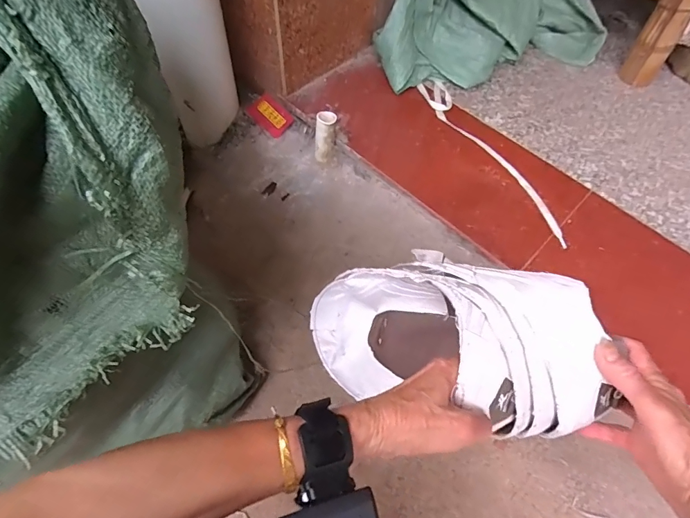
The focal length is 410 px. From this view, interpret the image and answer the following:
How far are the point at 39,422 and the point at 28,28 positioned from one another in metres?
0.273

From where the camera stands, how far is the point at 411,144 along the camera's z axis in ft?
2.247

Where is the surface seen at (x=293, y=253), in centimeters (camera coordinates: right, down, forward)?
(-7.8, -0.9, 62.1)

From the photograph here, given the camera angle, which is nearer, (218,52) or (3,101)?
(3,101)

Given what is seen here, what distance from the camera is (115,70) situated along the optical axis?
0.793 ft

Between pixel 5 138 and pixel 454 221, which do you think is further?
pixel 454 221

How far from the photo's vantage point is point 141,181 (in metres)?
0.256

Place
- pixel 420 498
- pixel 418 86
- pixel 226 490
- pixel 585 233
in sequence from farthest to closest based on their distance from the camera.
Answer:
1. pixel 418 86
2. pixel 585 233
3. pixel 420 498
4. pixel 226 490

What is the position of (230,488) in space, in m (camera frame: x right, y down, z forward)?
(-0.073, 0.146, 0.262)

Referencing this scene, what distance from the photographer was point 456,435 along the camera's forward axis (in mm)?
302

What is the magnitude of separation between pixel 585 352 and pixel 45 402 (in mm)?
424

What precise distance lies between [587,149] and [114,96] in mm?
701

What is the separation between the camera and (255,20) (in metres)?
0.650

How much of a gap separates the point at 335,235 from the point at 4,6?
0.462 metres

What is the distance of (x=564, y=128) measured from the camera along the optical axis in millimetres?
705

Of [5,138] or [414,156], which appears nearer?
[5,138]

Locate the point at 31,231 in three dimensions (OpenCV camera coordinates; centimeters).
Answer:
(-19.8, -1.7, 25.9)

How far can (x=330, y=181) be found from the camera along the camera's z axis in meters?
0.675

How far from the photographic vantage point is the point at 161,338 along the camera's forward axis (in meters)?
0.319

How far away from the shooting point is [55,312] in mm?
315

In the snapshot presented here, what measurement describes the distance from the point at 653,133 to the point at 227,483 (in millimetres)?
830

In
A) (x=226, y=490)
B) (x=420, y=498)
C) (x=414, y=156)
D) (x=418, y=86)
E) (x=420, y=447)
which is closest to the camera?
(x=226, y=490)

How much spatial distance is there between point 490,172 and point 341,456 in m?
0.517
